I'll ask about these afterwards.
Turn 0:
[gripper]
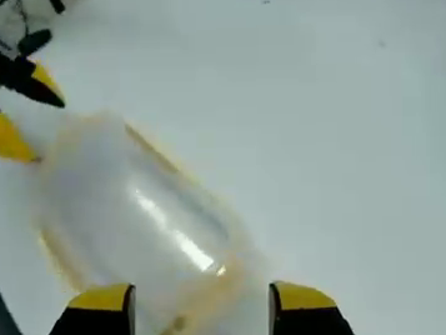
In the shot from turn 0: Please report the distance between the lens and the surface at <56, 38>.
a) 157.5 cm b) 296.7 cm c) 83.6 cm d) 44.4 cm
d)

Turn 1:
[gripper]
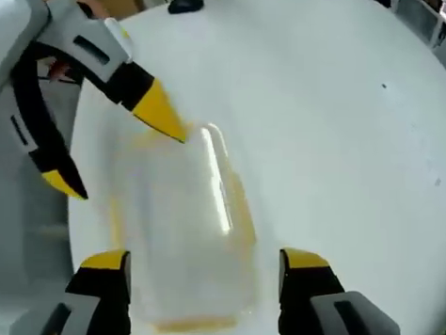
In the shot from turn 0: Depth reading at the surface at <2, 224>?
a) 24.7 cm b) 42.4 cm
a)

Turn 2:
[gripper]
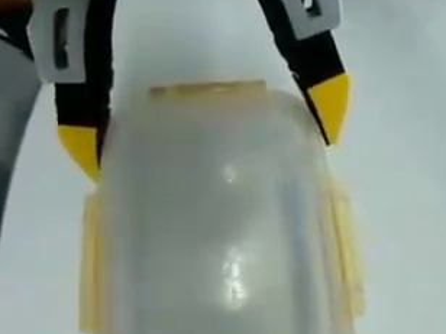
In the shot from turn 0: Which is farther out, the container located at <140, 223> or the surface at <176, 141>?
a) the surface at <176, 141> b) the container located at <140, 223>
a)

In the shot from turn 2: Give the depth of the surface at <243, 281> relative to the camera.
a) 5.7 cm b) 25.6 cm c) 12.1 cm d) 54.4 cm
c)

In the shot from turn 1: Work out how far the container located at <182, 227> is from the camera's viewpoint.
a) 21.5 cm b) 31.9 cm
a)

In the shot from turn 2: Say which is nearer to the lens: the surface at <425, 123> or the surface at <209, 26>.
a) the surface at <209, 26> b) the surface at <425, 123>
b)

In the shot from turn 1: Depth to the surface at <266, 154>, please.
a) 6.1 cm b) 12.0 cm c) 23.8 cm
c)

